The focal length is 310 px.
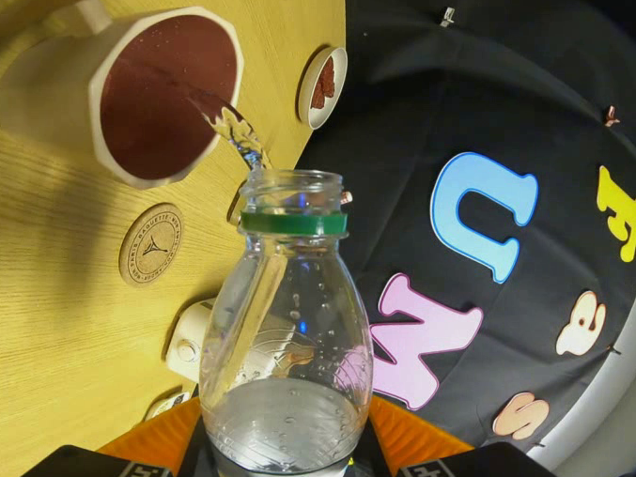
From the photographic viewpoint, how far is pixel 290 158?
0.657 meters

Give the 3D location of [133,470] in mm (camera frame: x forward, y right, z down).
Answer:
(49, -50, 73)

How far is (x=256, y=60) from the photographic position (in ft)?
1.125

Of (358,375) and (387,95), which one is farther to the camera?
(387,95)

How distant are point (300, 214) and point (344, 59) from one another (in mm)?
679

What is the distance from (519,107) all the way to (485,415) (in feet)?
3.515

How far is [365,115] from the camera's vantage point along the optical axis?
0.745 meters

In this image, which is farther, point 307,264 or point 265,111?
point 265,111

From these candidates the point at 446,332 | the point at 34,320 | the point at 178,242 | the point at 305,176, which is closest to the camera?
the point at 305,176

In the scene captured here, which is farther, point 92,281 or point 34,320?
point 92,281

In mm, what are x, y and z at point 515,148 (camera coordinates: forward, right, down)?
(713, 565, -305)

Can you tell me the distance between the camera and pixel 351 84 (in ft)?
2.496

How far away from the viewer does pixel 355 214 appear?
715 millimetres

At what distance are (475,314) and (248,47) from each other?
30.65 inches

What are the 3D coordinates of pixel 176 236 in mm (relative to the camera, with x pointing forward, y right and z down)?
(300, -148, -5)

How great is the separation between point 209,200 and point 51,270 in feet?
0.713

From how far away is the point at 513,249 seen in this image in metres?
0.692

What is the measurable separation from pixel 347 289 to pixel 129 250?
8.57 inches

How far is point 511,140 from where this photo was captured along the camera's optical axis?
0.716 m

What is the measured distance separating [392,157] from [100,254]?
2.233ft

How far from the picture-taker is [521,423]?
661 millimetres

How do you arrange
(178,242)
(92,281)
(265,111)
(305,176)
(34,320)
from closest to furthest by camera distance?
1. (305,176)
2. (34,320)
3. (92,281)
4. (178,242)
5. (265,111)

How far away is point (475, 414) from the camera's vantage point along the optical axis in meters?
0.669
